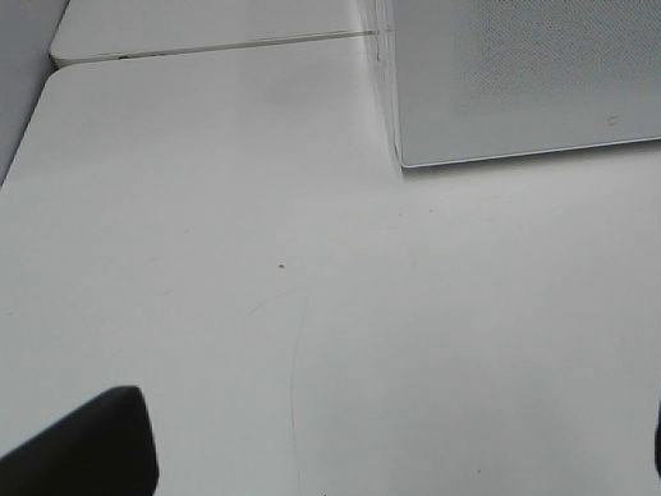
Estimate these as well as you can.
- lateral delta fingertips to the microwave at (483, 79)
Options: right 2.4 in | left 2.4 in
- right 2.4 in
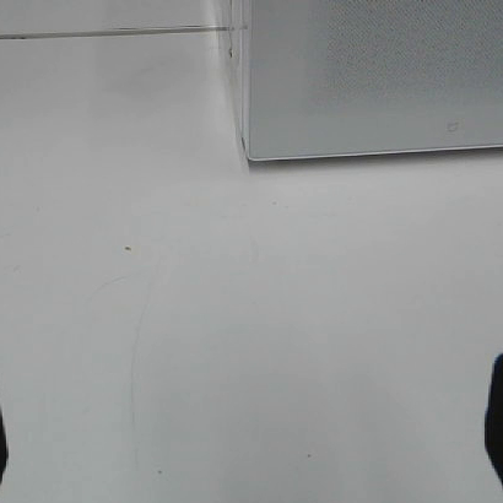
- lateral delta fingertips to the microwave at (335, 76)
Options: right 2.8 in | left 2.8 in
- right 2.8 in
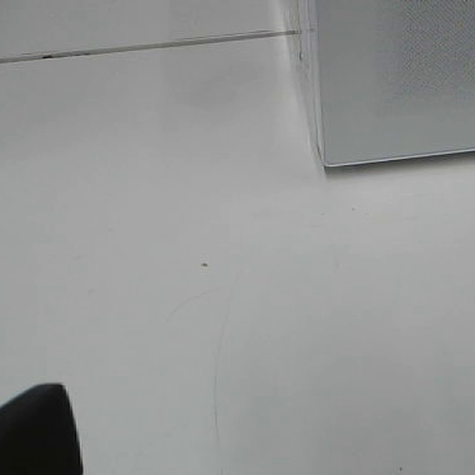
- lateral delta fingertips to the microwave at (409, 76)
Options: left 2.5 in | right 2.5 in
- right 2.5 in
